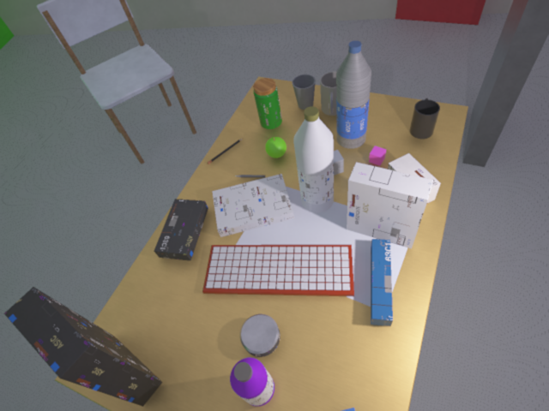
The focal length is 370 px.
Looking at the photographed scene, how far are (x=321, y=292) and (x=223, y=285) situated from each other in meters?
0.233

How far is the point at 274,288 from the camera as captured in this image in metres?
0.869

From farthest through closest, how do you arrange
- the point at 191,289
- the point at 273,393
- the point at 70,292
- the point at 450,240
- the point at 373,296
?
the point at 70,292 > the point at 450,240 > the point at 191,289 > the point at 373,296 > the point at 273,393

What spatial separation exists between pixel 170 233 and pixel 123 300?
0.199 metres

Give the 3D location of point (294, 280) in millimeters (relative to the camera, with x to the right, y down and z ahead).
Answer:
(47, 176, 872)

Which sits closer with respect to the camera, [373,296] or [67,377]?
[67,377]

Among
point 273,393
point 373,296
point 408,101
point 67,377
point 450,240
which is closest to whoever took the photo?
point 67,377

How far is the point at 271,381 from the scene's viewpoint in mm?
726

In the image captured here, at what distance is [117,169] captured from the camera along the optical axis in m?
2.315

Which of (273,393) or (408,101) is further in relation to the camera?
(408,101)

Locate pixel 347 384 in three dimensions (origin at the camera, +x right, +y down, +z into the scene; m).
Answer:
(0.147, 0.360, 0.744)

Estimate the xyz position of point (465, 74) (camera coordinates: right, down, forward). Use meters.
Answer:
(1.227, -0.847, 2.388)

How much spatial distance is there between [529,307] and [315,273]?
1165 millimetres

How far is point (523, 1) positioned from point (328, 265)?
131.1 centimetres

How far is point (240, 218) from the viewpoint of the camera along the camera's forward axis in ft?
3.221

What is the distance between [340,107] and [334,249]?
0.389 metres

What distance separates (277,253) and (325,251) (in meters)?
0.118

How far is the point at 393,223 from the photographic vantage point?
84.5 cm

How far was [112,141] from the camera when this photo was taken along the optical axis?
247.4cm

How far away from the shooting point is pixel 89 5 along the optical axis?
1.962 m

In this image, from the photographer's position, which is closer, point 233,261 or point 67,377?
point 67,377

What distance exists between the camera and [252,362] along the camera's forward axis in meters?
0.673

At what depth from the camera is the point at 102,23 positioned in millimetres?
2050
